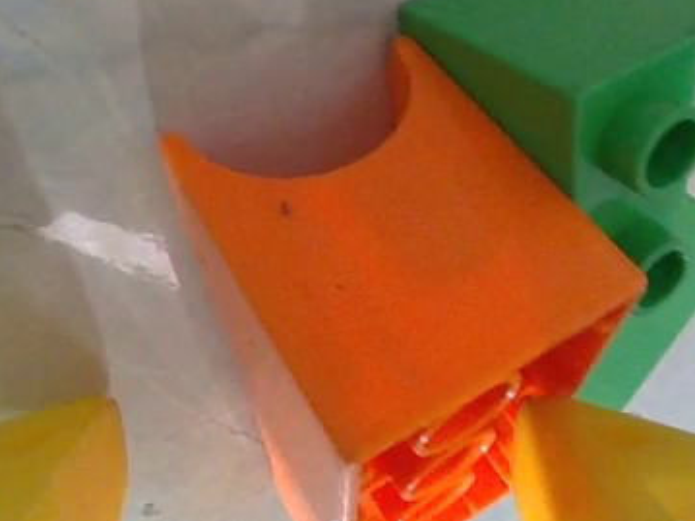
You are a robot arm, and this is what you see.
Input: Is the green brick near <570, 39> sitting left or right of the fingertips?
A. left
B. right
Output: B
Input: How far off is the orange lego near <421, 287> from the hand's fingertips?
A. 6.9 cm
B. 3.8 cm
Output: B
